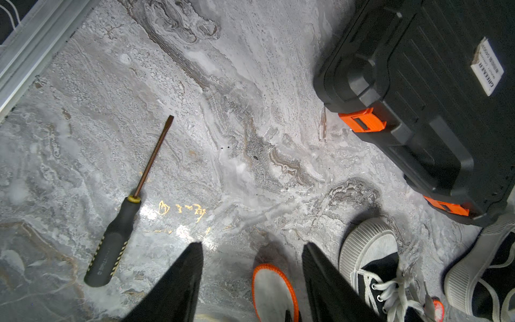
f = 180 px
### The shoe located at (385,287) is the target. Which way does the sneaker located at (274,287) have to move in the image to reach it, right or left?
Right.

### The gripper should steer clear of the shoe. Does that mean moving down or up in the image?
Up.

